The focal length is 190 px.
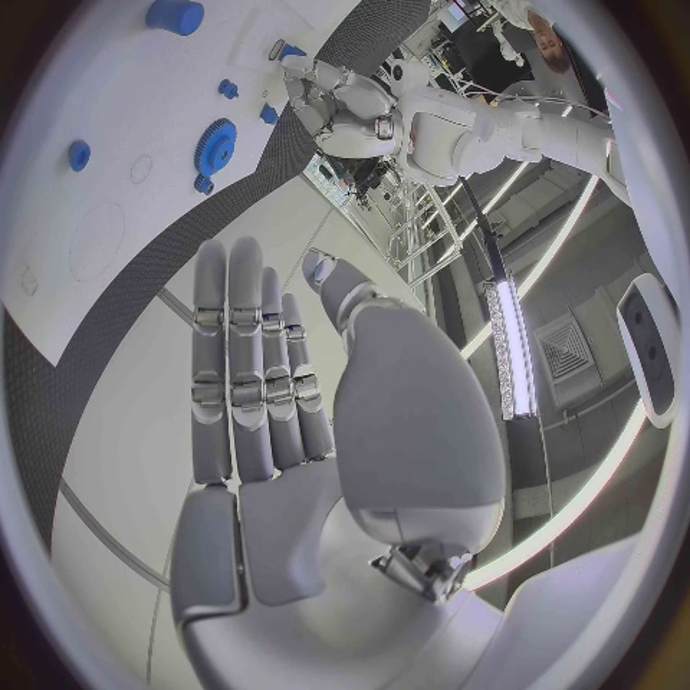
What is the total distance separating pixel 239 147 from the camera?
0.20 m

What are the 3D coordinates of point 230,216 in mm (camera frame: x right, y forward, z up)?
(-220, 329, 210)

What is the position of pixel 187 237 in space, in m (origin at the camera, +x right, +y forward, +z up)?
(-0.234, 0.230, 0.133)

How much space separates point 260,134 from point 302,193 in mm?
913

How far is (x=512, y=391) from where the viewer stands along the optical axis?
459 mm

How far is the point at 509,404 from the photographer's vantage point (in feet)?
1.48

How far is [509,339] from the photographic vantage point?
1.648ft

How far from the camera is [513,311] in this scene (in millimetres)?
503

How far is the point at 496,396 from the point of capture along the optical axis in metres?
1.74

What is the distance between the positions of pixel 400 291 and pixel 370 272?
0.23 m

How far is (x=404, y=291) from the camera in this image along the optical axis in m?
1.24

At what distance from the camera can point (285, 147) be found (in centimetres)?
32.6

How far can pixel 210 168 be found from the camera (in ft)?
0.49

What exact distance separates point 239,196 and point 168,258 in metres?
0.17

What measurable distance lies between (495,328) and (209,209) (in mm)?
805

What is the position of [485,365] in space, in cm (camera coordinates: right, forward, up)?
(178.3, 197.7, -20.4)
